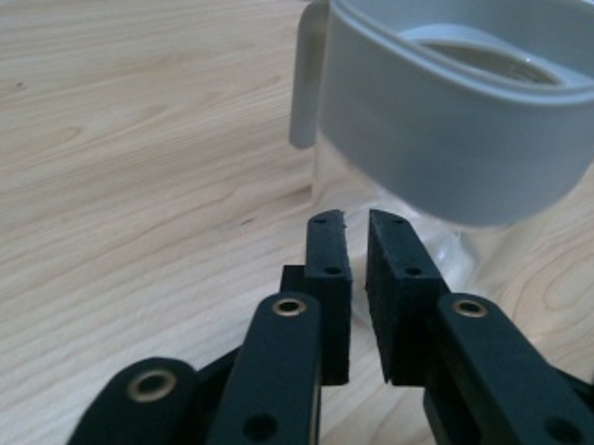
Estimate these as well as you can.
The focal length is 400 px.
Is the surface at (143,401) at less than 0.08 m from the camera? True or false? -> True
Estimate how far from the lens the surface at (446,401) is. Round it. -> Around 0.07 m
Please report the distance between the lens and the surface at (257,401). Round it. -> Around 0.05 m
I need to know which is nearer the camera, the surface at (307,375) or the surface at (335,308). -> The surface at (307,375)
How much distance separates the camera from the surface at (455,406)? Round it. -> Around 0.07 m
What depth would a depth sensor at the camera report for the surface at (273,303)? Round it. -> Around 0.07 m
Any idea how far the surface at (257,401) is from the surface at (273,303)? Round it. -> Around 0.02 m
